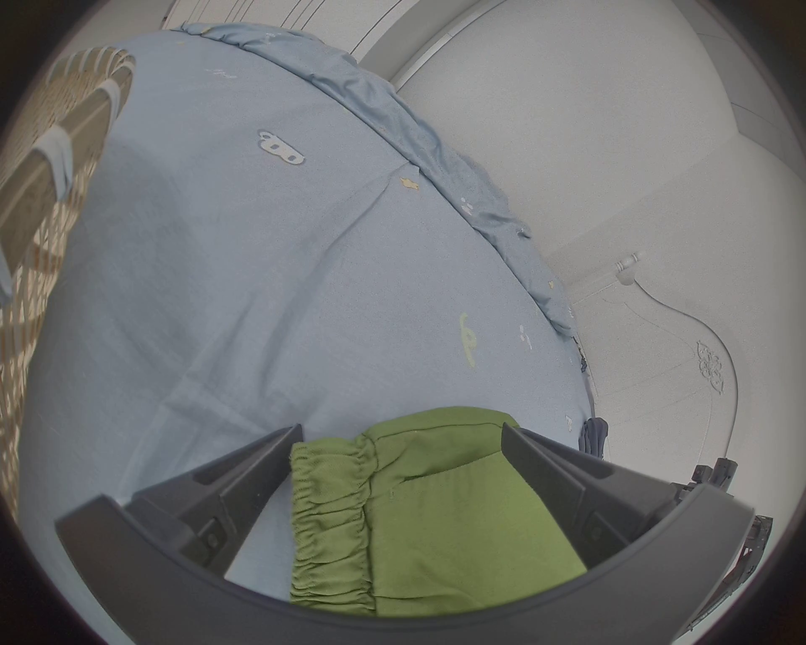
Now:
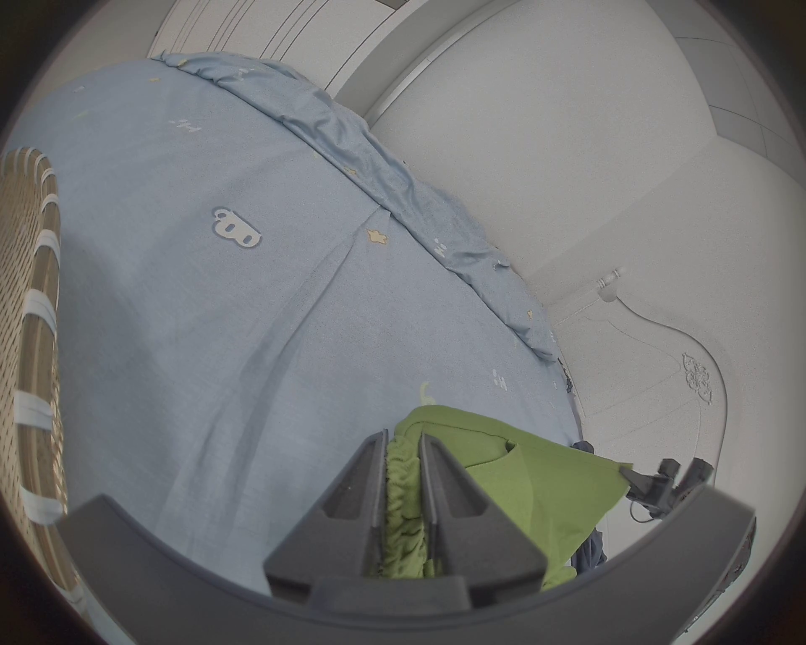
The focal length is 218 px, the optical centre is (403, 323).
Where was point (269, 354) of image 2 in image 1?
[315, 249]
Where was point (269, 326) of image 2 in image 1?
[315, 226]
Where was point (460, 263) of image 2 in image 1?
[485, 224]
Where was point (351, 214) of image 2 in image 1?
[384, 160]
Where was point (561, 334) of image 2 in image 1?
[577, 314]
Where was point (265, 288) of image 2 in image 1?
[311, 196]
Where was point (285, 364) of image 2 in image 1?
[331, 261]
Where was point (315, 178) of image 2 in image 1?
[348, 127]
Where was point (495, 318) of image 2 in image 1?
[518, 283]
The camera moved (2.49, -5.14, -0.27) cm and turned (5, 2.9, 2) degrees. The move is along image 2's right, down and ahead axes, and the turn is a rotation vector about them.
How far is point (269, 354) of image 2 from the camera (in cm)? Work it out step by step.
Same point in image 1: (315, 249)
Lens distortion: too large to triangulate
Depth ≈ 12.4 cm
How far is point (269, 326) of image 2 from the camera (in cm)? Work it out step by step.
Same point in image 1: (315, 226)
Lens distortion: too large to triangulate
Depth ≈ 13.2 cm
